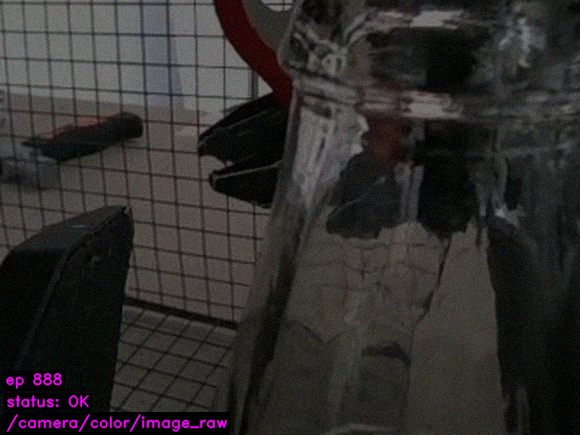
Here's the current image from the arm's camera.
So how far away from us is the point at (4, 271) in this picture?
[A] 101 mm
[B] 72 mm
B
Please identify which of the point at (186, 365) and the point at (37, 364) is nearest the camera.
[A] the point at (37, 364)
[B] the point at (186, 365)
A
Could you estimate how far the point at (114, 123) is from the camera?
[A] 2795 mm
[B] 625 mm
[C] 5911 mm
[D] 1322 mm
B
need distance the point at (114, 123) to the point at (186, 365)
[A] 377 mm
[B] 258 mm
A
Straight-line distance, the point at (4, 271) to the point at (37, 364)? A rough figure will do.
14 mm.
